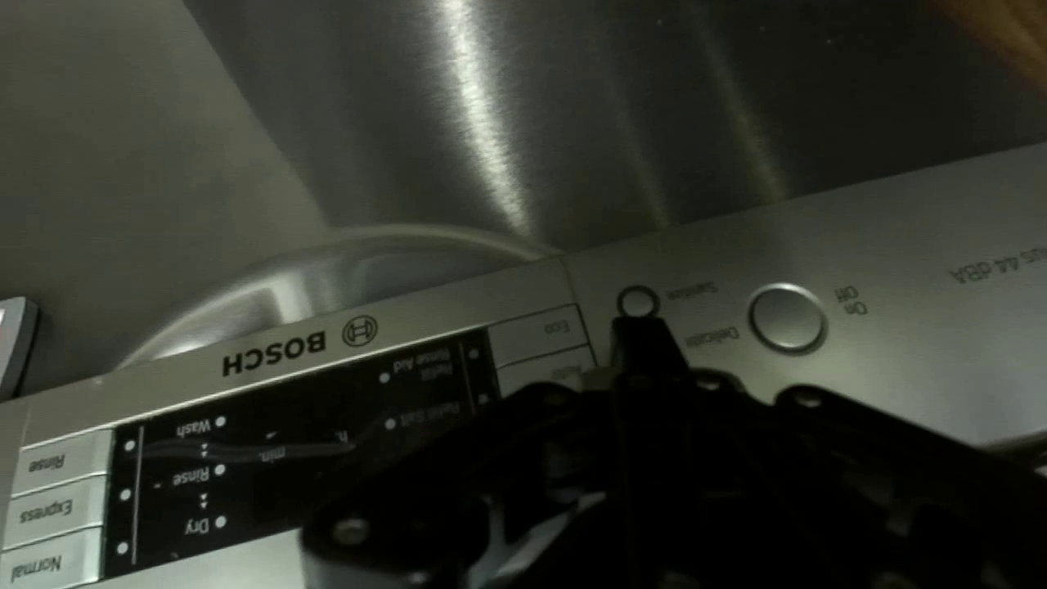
Prompt: To bring the camera into contact with one of the linkage seen at column 441, row 465 or the glossy black display strip seen at column 277, row 458, which needs less travel?
Response: the linkage

Prompt: Once the picture is given a quarter turn to the left, is the glossy black display strip seen at column 277, row 458 positioned lower or higher than the small round silver button seen at column 637, row 302?
Response: lower

Prompt: The larger round silver button seen at column 787, row 316 would end up on which side, right or left, if the picture were turned through 180°?
Response: left

Prompt: Along the image's horizontal, which way should someone push the larger round silver button seen at column 787, row 316 to move it toward the glossy black display strip seen at column 277, row 458, left or right?
Response: left

Prompt: If the small round silver button seen at column 637, row 302 and the linkage seen at column 441, row 465 were packed in a box in reverse order from how the photo shows them, which side would the linkage seen at column 441, row 465 be on, left or right?
Response: right

Prompt: With pixel rows counted downward from the top edge, which has the larger row number, the glossy black display strip seen at column 277, row 458 or the small round silver button seen at column 637, row 302?
Response: the glossy black display strip

